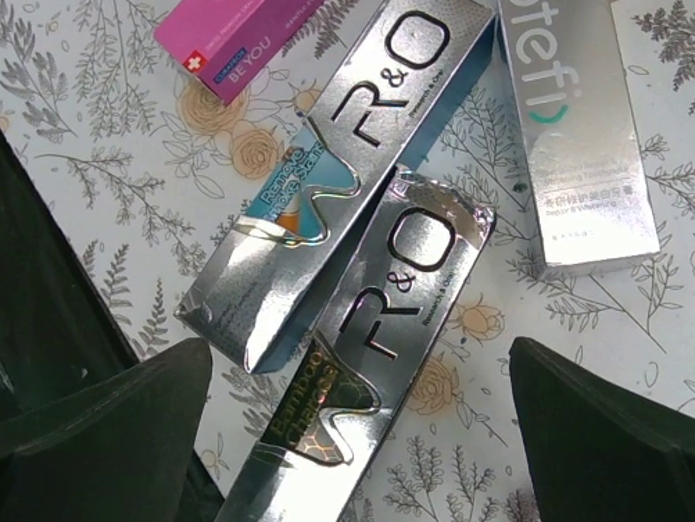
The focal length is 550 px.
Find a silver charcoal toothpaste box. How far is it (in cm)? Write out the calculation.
Location: (376, 331)
Opposite edges: (300, 364), (397, 414)
Size in pixels = sqrt((397 - 300)^2 + (414 - 364)^2) = 109 px
Real size: about 4.5 cm
Distance from the camera = focal length * real size / size in pixels = 550 * 4.5 / 109 = 22.7 cm
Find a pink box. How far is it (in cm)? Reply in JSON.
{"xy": [233, 21], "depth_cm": 26.0}
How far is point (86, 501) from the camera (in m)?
0.084
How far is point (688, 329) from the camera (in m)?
0.233
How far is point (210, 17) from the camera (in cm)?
26.3
